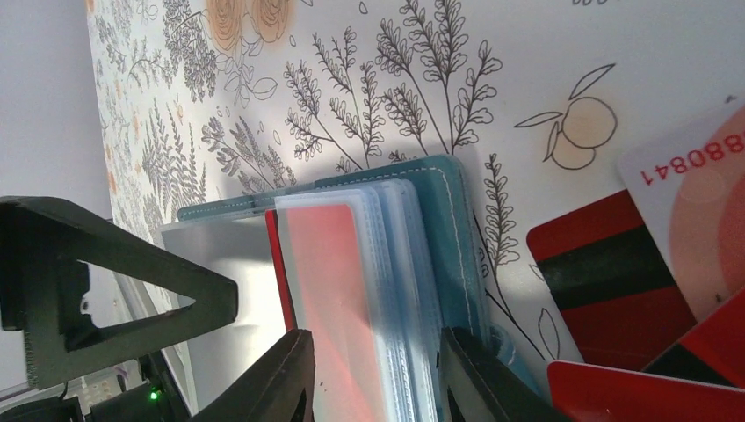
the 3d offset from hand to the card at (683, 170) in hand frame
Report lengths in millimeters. 47 millimetres to the right, 53 millimetres up and 14 millimetres back
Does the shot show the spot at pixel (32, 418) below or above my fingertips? below
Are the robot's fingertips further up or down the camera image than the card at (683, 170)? down
